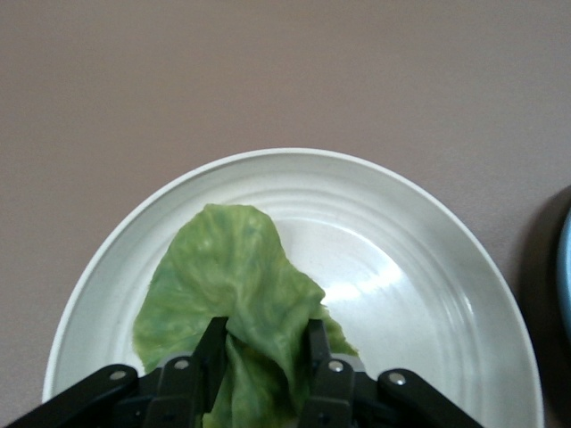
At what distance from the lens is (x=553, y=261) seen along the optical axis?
186 millimetres

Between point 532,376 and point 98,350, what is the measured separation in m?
0.189

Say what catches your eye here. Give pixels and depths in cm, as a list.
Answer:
- lettuce (227, 286): 14.2 cm

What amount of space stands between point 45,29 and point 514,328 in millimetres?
331

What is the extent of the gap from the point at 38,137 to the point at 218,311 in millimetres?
158

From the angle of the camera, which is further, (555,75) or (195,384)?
(555,75)

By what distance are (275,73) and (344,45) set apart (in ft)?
0.179

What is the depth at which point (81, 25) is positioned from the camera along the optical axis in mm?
237

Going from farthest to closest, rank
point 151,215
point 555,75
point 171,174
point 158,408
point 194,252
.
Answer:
point 555,75, point 171,174, point 151,215, point 194,252, point 158,408

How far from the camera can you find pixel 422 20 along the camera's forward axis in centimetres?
25.0

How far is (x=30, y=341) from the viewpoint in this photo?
0.533ft

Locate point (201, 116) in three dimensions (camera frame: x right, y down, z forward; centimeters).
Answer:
(-5.4, -6.3, 21.3)

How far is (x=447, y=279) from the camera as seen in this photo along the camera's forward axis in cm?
16.9

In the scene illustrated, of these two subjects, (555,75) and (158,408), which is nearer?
(158,408)

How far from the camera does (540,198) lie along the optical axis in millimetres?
200

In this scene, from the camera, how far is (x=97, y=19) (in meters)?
0.240

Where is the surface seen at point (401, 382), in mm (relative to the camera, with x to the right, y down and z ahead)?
(35, 51, 106)

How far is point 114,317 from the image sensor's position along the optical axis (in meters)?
0.159
